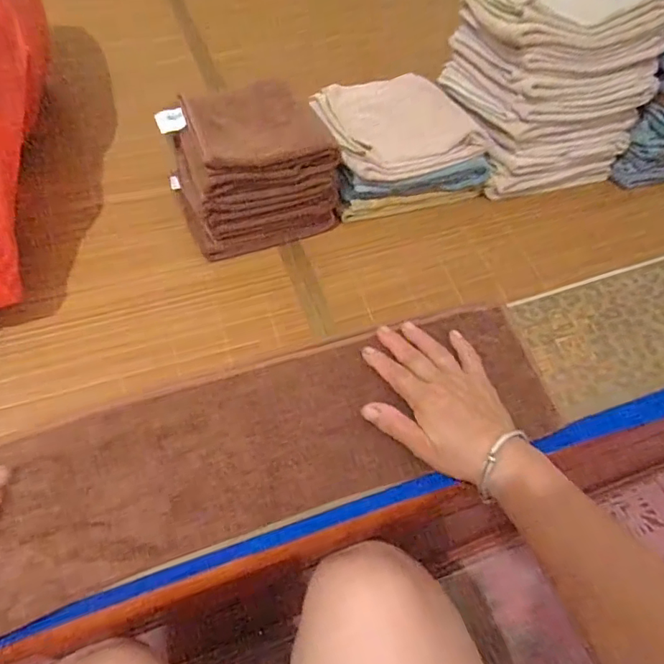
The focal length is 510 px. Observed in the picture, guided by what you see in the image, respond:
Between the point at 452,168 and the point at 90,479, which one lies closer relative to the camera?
the point at 90,479

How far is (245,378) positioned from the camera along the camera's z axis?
1.462ft

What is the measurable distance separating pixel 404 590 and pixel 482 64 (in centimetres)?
56.2

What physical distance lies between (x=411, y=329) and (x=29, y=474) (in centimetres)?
34.3

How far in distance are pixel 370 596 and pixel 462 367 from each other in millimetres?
209

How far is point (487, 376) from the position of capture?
460 millimetres

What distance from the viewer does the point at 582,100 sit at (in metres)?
0.549

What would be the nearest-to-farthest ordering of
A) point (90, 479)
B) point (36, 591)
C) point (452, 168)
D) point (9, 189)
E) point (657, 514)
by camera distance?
point (36, 591)
point (90, 479)
point (9, 189)
point (452, 168)
point (657, 514)

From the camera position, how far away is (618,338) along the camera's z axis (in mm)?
500

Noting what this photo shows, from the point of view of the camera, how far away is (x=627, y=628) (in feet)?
1.090

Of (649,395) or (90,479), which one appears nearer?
(90,479)

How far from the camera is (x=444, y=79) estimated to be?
0.642 metres

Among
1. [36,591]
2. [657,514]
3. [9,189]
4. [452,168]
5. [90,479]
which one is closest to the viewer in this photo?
[36,591]

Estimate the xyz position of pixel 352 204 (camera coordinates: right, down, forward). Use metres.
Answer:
(0.023, -0.141, 0.564)

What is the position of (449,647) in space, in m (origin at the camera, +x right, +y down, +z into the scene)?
(0.093, 0.251, 0.401)

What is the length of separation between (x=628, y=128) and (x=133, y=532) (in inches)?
25.94

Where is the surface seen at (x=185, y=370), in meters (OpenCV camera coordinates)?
(-0.132, 0.034, 0.455)

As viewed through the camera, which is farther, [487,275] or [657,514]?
[657,514]

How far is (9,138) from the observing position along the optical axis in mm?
462

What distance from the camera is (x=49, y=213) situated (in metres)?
0.553

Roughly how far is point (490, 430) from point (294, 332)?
198 mm

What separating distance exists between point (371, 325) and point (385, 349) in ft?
0.111

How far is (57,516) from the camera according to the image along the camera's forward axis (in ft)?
1.232
